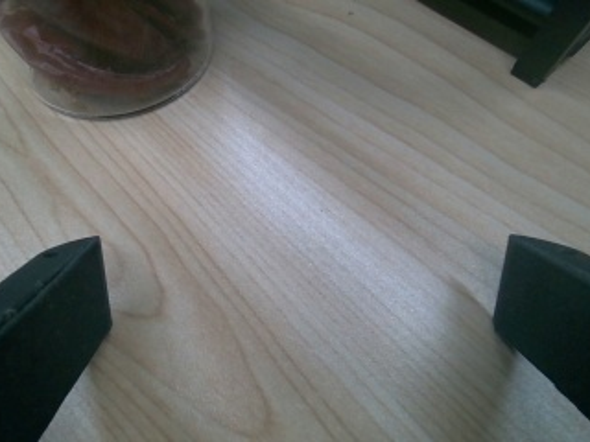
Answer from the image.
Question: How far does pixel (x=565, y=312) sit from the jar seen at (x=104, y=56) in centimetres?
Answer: 12.0 centimeters

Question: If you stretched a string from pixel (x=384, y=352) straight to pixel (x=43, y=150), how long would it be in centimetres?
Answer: 11.0 centimeters

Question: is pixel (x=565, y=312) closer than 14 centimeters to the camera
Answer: Yep

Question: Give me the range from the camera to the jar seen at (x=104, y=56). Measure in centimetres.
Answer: 10.5 centimeters

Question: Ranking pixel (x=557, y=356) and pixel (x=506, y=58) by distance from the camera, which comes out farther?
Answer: Pixel (x=506, y=58)

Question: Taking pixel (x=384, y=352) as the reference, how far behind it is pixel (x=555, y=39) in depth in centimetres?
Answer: 3.0 centimeters

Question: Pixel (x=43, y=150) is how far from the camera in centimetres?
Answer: 11.3 centimeters

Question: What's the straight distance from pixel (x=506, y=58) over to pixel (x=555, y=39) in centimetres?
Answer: 2.0 centimeters

